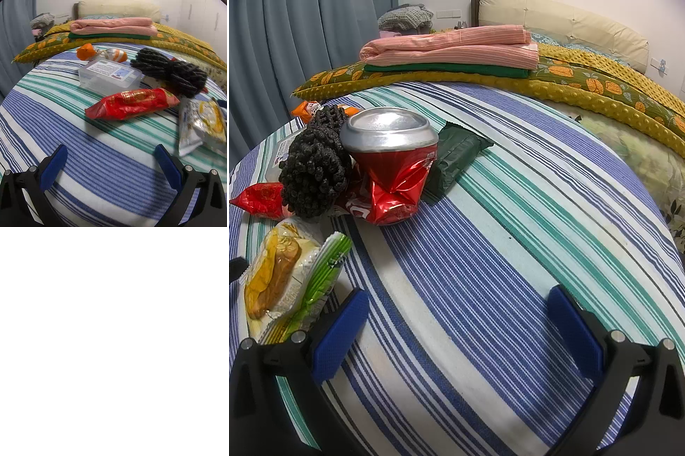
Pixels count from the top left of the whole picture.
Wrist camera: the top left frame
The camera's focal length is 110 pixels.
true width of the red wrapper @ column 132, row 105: 32 millimetres
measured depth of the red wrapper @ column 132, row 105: 126 millimetres
